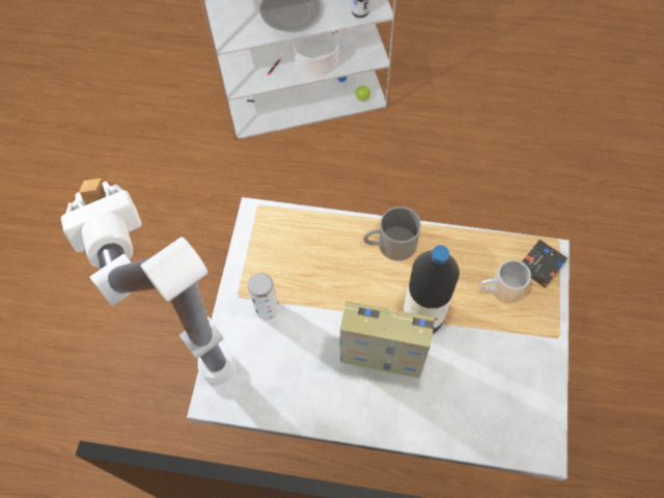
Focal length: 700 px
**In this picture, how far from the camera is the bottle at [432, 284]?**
1.26 meters

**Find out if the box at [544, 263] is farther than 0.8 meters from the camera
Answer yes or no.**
yes

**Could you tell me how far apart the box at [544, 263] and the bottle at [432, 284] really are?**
0.38 meters

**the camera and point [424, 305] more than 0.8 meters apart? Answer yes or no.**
yes

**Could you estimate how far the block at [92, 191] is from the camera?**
1.25 meters

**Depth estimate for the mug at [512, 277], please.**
1.53 meters

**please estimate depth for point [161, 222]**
2.63 meters

